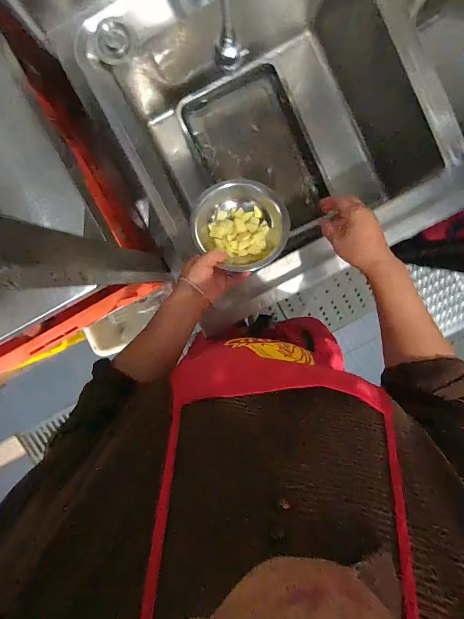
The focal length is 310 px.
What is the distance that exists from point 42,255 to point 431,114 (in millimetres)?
821

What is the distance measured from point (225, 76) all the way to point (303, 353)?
29.28 inches

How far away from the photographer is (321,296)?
139.3 centimetres

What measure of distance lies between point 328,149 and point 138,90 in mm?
496

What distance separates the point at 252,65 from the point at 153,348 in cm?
78.1

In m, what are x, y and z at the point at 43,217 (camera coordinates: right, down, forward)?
(-0.377, -0.183, 0.623)

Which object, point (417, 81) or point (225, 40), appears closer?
point (225, 40)

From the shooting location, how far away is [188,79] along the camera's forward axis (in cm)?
74.9

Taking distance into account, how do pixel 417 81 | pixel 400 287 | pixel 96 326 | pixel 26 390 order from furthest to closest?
pixel 26 390 → pixel 96 326 → pixel 417 81 → pixel 400 287

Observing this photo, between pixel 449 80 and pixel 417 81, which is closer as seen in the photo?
pixel 417 81

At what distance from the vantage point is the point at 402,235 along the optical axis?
624 millimetres

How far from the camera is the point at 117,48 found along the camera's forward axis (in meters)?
0.593

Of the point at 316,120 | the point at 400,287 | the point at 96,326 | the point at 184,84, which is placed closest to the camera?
the point at 400,287

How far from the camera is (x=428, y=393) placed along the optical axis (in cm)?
37.3

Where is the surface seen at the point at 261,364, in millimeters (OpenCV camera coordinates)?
(33, 61, 345)

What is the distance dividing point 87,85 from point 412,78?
2.113 feet

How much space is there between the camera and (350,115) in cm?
82.0

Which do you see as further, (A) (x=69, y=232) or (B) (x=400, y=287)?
(A) (x=69, y=232)

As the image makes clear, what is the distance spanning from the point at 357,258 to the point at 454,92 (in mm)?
703

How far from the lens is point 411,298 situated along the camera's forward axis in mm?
413

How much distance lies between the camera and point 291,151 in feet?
2.772

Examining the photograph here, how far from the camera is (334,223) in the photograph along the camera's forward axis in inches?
18.69

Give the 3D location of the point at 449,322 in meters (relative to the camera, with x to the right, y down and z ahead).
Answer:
(0.988, 0.059, 1.417)
